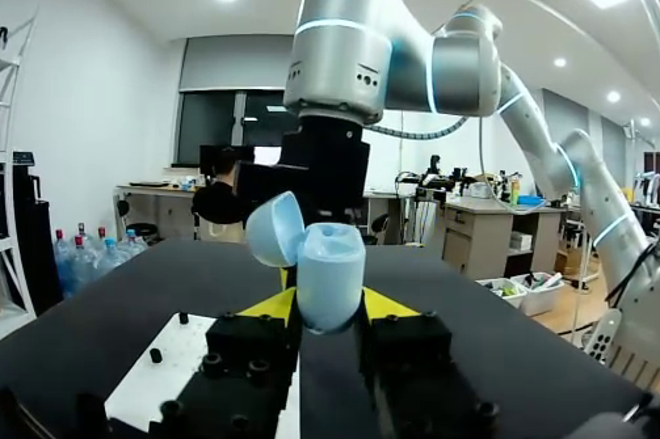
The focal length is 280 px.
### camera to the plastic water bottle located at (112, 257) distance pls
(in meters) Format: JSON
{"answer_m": 1.22}

